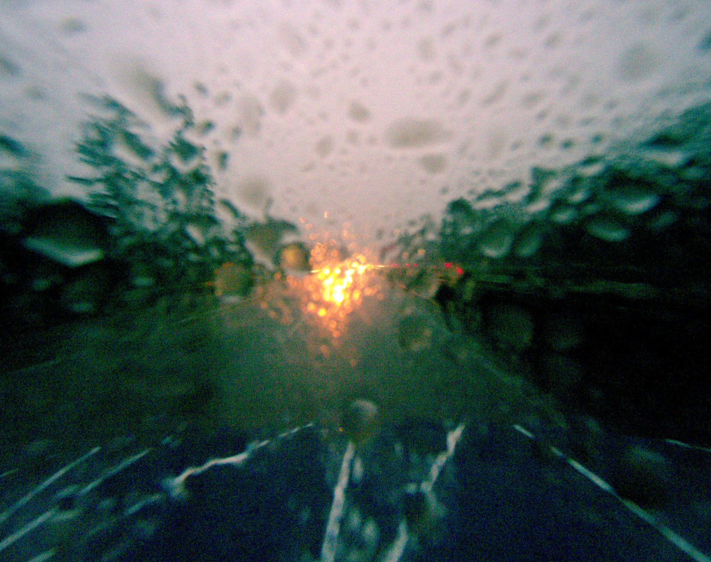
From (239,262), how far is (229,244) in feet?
10.7

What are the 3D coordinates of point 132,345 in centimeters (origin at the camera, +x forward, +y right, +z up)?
(682, -479, -138)

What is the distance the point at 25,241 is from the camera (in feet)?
44.0

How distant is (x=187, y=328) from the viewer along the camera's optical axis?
893 cm

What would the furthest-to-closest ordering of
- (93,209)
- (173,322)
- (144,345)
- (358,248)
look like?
(93,209), (173,322), (144,345), (358,248)

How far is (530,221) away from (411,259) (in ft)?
84.4

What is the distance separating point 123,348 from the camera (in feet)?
23.4

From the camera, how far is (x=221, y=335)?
307 inches

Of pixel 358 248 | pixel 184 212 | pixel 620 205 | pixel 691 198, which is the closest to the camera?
pixel 358 248

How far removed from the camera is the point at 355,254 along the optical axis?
374 cm

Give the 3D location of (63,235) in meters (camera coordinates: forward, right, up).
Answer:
(14.33, -13.33, 2.09)

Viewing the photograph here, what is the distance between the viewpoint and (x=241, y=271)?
48.4m

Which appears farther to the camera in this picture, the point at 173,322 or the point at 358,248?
the point at 173,322

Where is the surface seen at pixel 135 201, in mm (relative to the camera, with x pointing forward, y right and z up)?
(46353, -32787, 11957)

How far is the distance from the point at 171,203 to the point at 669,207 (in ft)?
225

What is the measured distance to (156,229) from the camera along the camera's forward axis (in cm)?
5169

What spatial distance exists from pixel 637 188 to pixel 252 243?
178 feet

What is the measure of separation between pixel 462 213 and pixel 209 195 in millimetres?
57207

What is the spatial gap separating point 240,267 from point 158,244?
11.2 m

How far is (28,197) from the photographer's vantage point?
31202mm

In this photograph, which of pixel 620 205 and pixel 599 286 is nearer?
pixel 599 286

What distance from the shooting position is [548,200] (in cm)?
4149

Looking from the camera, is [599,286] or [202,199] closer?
[599,286]
